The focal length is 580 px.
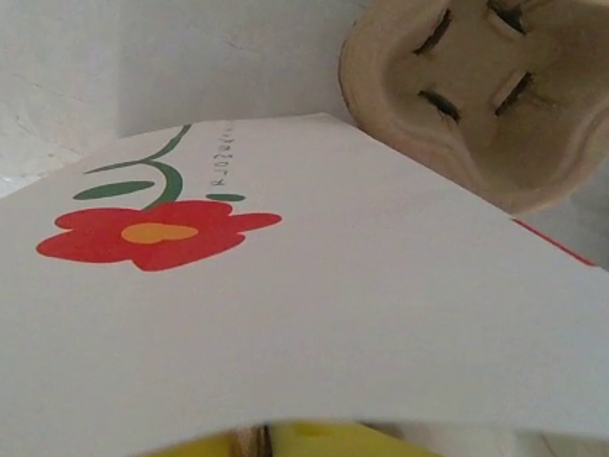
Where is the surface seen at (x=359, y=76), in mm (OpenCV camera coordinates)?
(20, -57, 217)

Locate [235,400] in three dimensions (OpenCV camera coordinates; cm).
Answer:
(-0.6, 1.4, 4.8)

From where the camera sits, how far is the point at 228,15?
280 millimetres

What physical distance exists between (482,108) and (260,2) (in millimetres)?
118

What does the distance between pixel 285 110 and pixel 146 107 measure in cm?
7.1

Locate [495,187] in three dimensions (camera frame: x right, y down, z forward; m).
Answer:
(0.075, -0.016, 0.237)

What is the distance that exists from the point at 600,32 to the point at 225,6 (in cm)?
16.4

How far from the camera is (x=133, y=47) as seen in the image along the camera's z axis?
0.278 meters

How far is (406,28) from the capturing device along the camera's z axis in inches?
8.46

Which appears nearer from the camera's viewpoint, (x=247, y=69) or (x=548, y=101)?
(x=548, y=101)

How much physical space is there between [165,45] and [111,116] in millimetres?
45

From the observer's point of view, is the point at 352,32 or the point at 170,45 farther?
the point at 170,45

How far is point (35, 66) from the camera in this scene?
27.3 centimetres

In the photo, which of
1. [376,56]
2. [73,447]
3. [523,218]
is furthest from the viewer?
[523,218]

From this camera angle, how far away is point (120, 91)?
282 mm

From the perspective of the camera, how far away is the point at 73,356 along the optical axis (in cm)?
5.4

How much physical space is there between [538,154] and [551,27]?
55 millimetres

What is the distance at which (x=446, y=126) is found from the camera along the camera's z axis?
24.1 cm

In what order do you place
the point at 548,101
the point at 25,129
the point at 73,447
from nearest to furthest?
the point at 73,447 < the point at 548,101 < the point at 25,129

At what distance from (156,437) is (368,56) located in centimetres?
19.2

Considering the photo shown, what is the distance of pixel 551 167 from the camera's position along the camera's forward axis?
0.782ft

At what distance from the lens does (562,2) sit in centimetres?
23.2

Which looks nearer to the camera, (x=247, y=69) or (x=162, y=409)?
(x=162, y=409)
